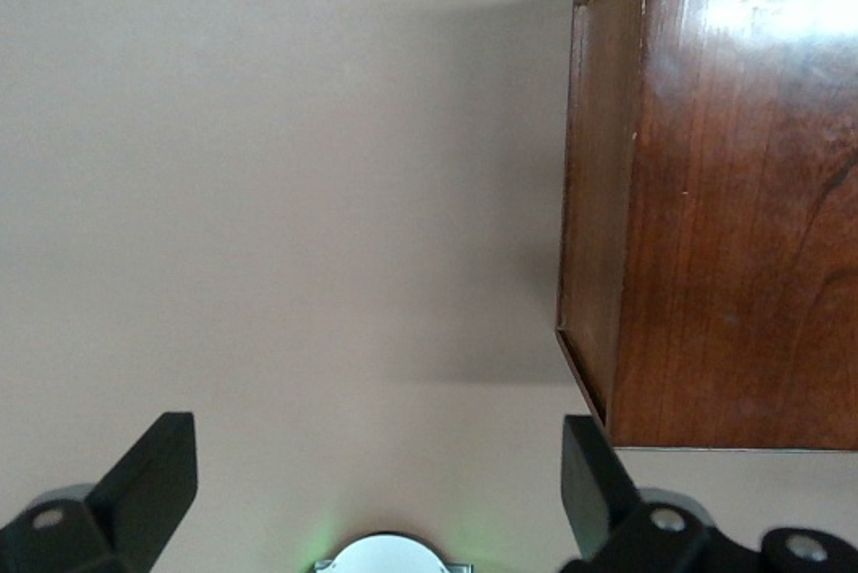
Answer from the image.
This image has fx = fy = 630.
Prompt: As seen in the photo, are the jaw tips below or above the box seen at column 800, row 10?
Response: The jaw tips appear below the box seen at column 800, row 10 in the photo.

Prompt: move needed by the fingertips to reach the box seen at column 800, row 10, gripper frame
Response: 25.1 centimeters to the right, 16.8 centimeters up and 24.1 centimeters forward from the fingertips.

